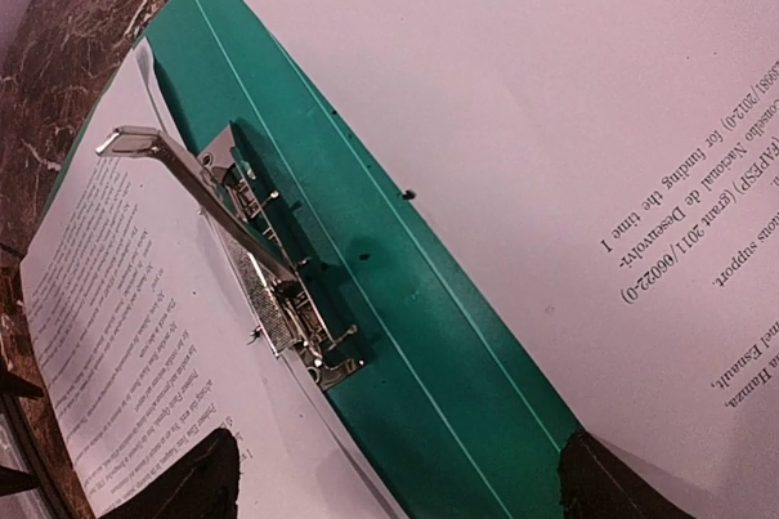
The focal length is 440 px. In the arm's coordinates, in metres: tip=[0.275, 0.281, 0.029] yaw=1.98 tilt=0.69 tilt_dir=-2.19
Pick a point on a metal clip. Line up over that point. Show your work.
Metal clip: pixel (264, 254)
Where the gripper would land: (427, 437)
Offset right in the image ≈ -0.041 m
Offset up in the image ≈ 0.049 m
Image right, in the arm's axes = (cos(yaw), sin(yaw)) = (cos(1.98), sin(1.98)) = (-0.398, 0.917)
Image up, in the arm's axes = (-sin(yaw), cos(yaw)) = (-0.917, -0.398)
Move = offset right · image right + offset up · image up = -0.041 · (-0.398, 0.917) + 0.049 · (-0.917, -0.398) = (-0.029, -0.057) m
New position = tip + move = (0.275, 0.281) + (-0.029, -0.057) = (0.246, 0.224) m
Length of the move = √((-0.029)² + (-0.057)²) = 0.064 m
Lined up before moving (within 0.02 m)? 0.064 ≥ 0.02, so no
